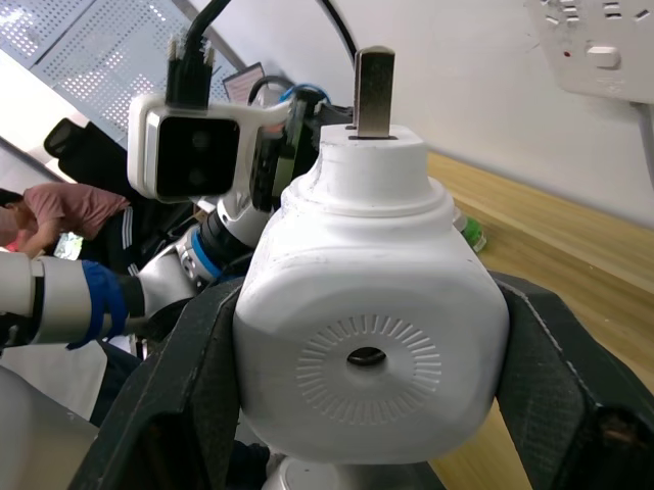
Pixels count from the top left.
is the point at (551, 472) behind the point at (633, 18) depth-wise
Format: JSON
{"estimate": false}
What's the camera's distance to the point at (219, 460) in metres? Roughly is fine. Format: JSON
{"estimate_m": 0.07}
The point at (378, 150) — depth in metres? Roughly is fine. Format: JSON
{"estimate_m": 0.07}
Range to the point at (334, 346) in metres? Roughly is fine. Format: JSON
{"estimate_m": 0.08}
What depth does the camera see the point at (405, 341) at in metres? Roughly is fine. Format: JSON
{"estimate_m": 0.08}
